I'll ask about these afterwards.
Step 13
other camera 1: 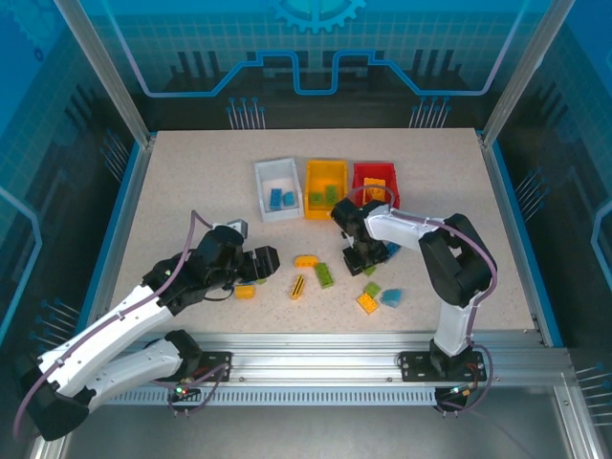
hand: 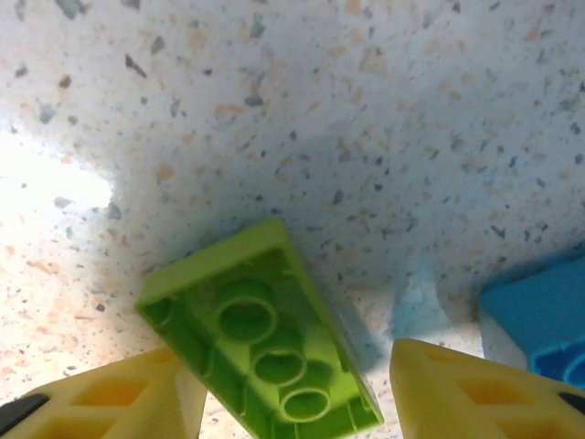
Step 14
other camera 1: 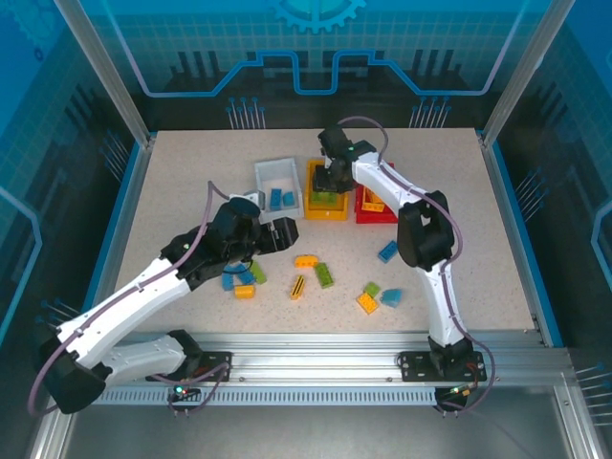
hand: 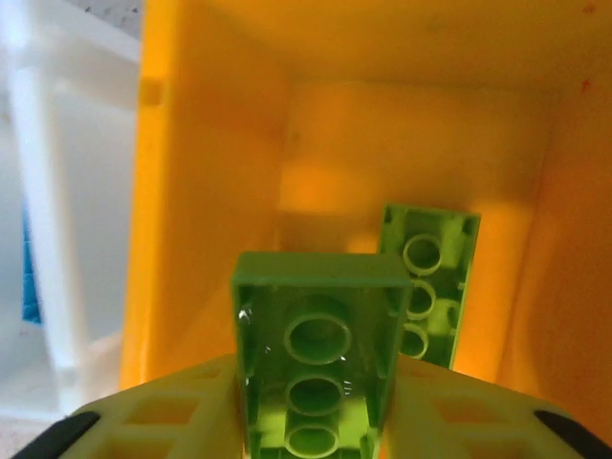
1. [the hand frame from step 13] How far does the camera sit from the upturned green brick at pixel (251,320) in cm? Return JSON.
{"value_cm": 7.6}
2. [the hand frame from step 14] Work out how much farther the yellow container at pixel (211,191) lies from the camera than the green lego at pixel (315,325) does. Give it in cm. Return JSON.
{"value_cm": 3.2}
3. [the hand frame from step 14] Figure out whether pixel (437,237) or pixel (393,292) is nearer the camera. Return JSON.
{"value": "pixel (393,292)"}
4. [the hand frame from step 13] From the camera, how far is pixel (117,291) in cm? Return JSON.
{"value_cm": 8.1}
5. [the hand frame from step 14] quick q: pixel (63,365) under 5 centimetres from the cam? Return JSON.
{"value": false}
